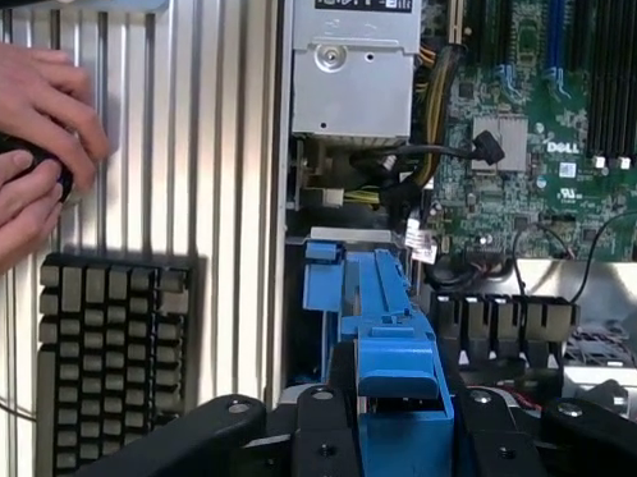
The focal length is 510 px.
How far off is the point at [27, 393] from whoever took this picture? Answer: Estimated at 47.2 cm.
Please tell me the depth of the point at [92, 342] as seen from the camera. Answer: I'd estimate 42.8 cm.
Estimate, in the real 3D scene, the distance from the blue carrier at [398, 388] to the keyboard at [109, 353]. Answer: 37.3 cm or so.
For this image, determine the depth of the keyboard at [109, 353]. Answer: Estimated at 42.7 cm.
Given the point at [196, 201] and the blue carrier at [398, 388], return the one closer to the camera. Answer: That would be the blue carrier at [398, 388].
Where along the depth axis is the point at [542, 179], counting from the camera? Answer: Roughly 39.7 cm.
